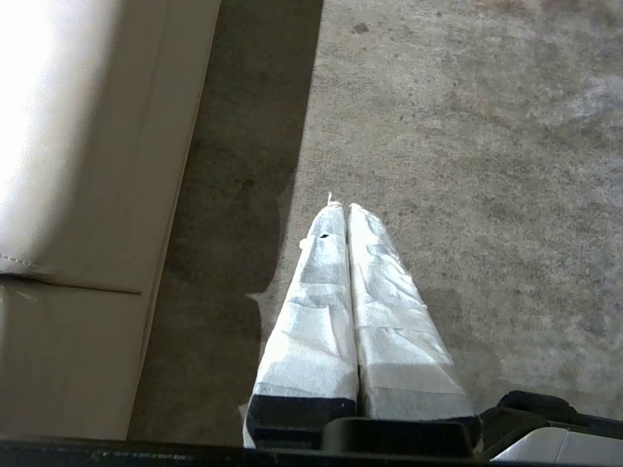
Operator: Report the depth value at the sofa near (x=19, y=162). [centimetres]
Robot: 21.9 cm
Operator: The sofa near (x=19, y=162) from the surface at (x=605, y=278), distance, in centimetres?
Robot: 76.7 cm
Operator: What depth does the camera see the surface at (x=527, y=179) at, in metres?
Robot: 0.687 m
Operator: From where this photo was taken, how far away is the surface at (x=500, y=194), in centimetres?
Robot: 68.0 cm
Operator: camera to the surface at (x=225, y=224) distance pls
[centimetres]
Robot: 64.1 cm
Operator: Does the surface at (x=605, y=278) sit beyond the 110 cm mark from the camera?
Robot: no
